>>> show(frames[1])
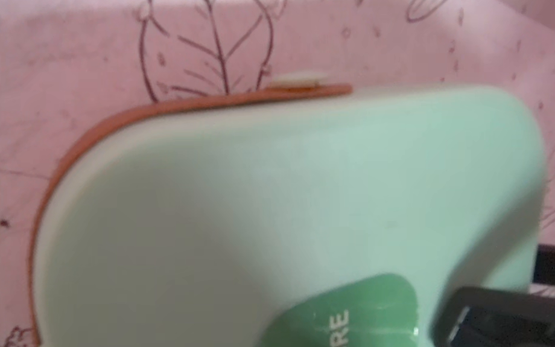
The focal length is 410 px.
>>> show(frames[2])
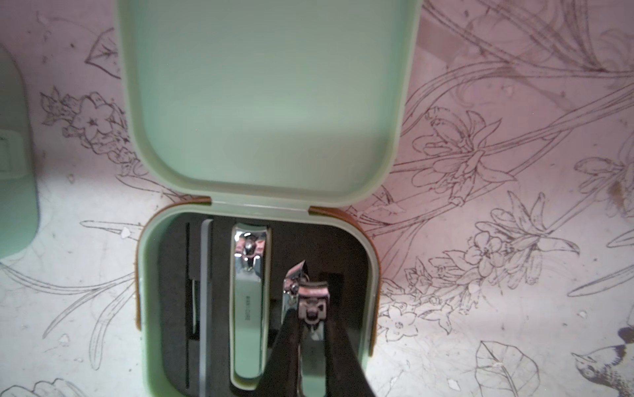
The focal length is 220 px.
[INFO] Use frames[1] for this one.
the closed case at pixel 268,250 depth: 69 mm
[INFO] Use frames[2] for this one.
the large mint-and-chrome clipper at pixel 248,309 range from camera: 106 mm
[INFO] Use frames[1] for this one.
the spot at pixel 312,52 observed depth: 97 mm
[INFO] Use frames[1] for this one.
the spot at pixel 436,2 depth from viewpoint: 110 mm
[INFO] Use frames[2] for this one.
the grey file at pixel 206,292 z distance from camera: 107 mm
